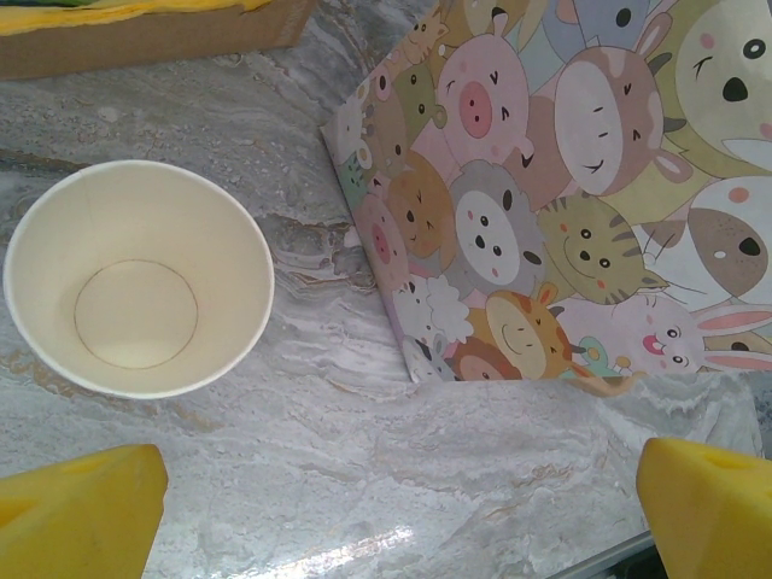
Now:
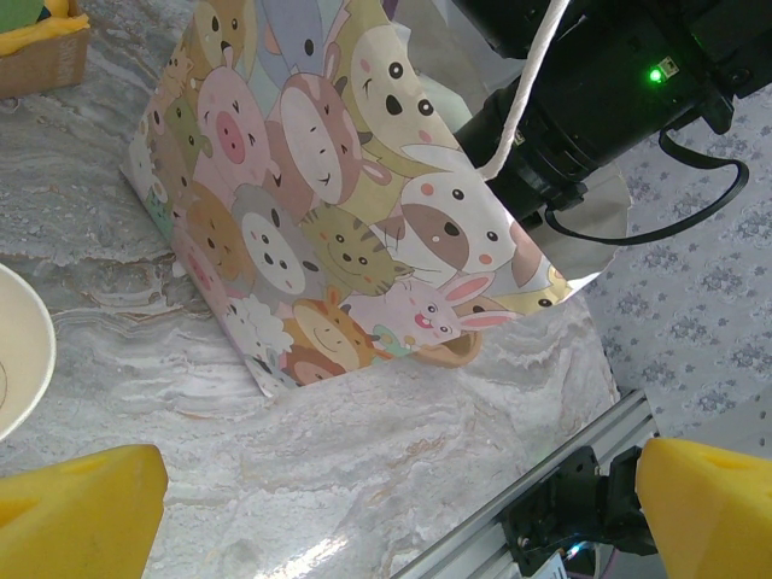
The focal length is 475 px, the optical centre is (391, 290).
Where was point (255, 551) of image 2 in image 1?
[374, 537]
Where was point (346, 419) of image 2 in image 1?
[480, 425]
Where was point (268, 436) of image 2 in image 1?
[404, 424]
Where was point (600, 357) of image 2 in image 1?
[751, 421]
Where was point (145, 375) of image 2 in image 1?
[304, 338]
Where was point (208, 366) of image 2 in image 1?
[361, 341]
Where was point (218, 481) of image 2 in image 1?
[353, 458]
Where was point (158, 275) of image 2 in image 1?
[331, 242]
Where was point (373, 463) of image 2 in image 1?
[498, 477]
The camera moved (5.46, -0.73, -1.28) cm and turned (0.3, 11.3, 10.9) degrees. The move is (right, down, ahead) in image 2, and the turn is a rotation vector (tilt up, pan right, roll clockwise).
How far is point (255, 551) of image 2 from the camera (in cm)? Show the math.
In image 1: (374, 537)
Lens distortion: small
Corrected for the turn = (374, 537) rotated by (-0.3, -11.3, -10.9) degrees = (328, 552)
Shift in x = 328 - 255 = 73 px
Pixels from centre = 328 - 391 = -63 px
Depth = (focal length · move right - pixels from centre · move ahead) / shift = (475 · 5.46 - (-63) · (-1.28)) / 73 = (2593.5 - 80.64) / 73 = 2512.86 / 73 = 34.4 cm
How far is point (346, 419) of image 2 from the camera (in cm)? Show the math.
In image 1: (480, 425)
Lens distortion: small
Corrected for the turn = (480, 425) rotated by (-0.3, -11.3, -10.9) degrees = (409, 415)
Shift in x = 409 - 346 = 63 px
Pixels from centre = 409 - 391 = 18 px
Depth = (focal length · move right - pixels from centre · move ahead) / shift = (475 · 5.46 - 18 · (-1.28)) / 63 = (2593.5 - (-23.04)) / 63 = 2616.54 / 63 = 41.5 cm
